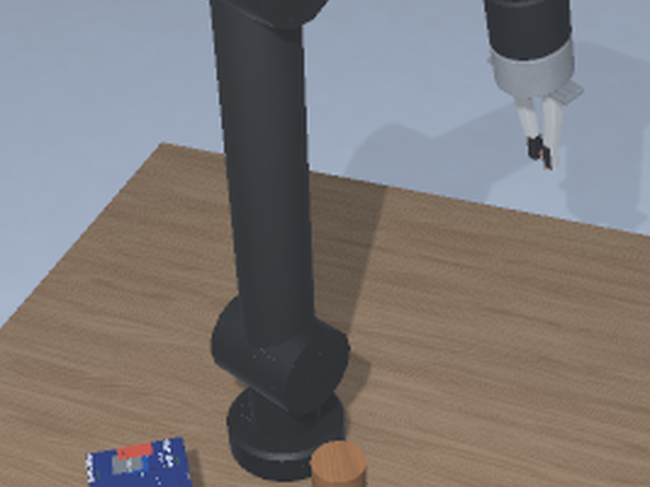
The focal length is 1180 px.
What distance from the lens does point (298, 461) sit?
38.93 inches

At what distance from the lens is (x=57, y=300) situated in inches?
47.76

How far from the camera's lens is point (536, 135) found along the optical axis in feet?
3.874

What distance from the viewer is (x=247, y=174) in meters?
0.842

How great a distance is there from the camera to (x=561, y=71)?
1083 mm

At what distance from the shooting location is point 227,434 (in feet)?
3.461

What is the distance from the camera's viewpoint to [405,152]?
2696mm

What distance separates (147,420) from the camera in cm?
107.3
